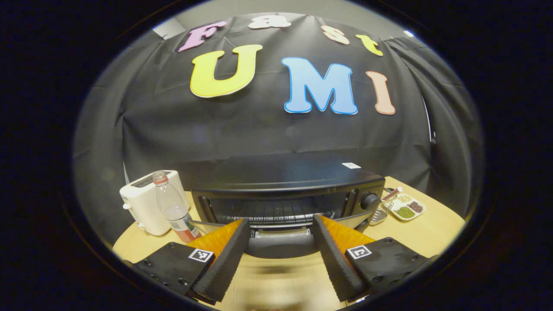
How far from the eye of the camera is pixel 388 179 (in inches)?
23.08

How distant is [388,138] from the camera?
1.908 feet

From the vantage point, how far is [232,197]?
202 mm

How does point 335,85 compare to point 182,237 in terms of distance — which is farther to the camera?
point 335,85

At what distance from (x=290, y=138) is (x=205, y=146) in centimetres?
36.2

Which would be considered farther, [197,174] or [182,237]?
[197,174]

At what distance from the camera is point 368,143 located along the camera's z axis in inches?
22.78

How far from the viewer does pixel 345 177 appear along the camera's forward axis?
225 millimetres

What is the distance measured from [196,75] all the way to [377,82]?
96.9 cm

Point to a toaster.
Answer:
(146, 203)

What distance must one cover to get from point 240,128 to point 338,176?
0.432m

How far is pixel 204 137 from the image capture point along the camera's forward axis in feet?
1.726

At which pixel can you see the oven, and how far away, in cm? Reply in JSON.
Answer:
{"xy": [287, 190], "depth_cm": 20.1}

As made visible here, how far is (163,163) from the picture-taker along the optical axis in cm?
52.6

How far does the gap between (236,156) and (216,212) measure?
13.86 inches

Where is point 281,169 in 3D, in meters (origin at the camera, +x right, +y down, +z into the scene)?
(0.012, 0.029, 0.298)

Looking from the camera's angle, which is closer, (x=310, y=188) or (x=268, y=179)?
(x=310, y=188)

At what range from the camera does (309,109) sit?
535 millimetres

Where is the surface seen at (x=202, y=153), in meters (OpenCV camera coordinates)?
(-0.320, -0.023, 0.541)
